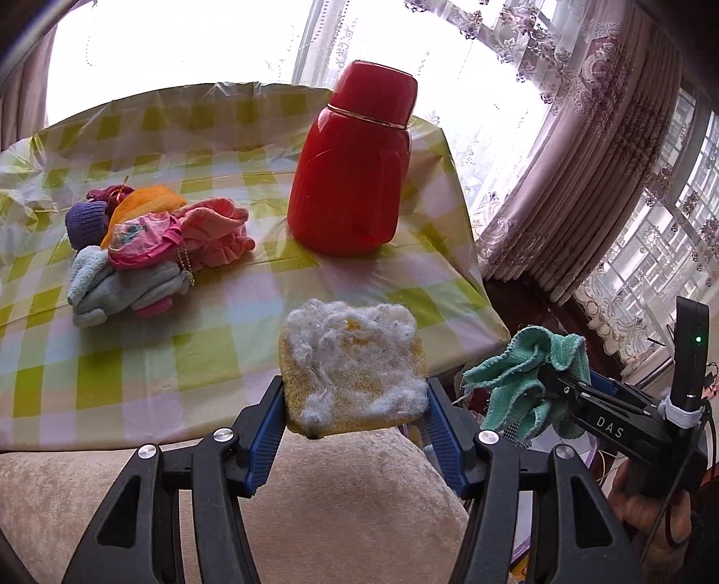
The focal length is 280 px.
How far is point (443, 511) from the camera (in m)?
0.130
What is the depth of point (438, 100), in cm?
66.0
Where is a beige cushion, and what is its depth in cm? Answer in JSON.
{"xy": [358, 507], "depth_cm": 11.8}
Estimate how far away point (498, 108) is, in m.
0.717
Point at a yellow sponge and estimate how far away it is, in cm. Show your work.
Location: (353, 368)
Edges: (281, 373), (424, 355)
Apparent size = sqrt((424 - 281)^2 + (373 - 355)^2) = 144 px
Actual size: about 6.1 cm
Distance from the camera = focal length * actual size / apparent size = 280 * 6.1 / 144 = 11.9 cm
